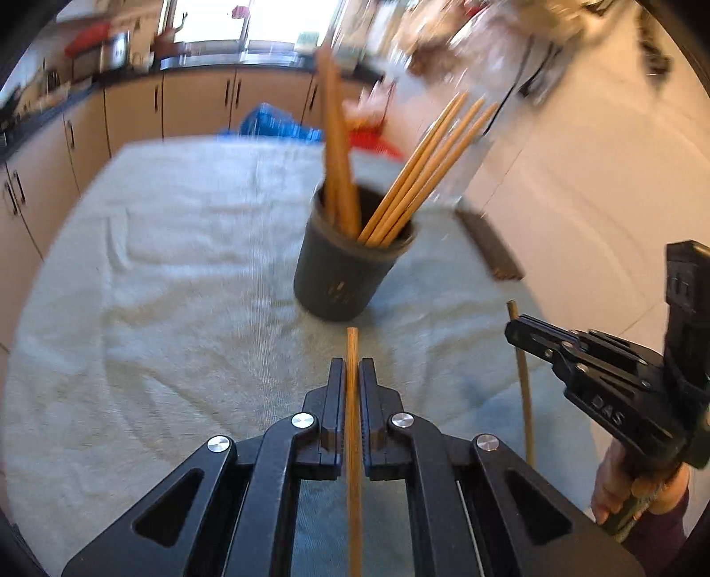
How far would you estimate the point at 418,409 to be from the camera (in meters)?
0.214

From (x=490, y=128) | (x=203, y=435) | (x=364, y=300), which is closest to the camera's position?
(x=203, y=435)

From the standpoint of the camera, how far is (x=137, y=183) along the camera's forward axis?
10.86 inches

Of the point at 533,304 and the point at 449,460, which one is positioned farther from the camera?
the point at 533,304

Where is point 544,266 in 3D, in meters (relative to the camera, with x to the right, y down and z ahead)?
(0.406, -0.063, 0.472)

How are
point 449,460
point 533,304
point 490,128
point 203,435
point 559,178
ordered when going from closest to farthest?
point 449,460 < point 203,435 < point 533,304 < point 559,178 < point 490,128

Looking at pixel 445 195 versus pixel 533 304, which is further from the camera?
pixel 445 195

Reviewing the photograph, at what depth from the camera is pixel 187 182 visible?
0.995ft

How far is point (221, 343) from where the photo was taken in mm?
198

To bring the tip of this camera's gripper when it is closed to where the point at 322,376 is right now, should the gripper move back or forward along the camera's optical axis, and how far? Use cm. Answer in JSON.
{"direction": "forward", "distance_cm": 8.0}

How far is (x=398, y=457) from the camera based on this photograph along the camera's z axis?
0.068 meters

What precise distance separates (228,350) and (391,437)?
16.4 cm

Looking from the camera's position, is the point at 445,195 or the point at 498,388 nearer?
the point at 498,388

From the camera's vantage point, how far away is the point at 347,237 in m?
0.171

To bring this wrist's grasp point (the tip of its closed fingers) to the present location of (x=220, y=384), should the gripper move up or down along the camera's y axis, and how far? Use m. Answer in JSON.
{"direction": "down", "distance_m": 0.031}

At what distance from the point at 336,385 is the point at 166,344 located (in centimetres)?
16.4

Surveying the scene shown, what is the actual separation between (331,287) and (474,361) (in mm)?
173

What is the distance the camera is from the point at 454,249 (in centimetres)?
38.1

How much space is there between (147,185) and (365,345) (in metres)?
0.361

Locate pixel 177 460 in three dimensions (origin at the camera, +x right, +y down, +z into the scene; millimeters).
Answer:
(-121, 113, 133)

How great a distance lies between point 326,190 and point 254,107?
124.6cm

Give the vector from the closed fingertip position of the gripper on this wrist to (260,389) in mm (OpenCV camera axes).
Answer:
(-69, 35, 57)

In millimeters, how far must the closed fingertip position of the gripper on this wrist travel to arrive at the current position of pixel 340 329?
112

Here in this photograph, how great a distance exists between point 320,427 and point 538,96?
0.723 m

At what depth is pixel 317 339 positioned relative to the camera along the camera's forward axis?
22.9 cm

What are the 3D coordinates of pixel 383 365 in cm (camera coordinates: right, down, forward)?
(2.7, 6.1, 23.3)

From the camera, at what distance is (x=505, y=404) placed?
0.240m
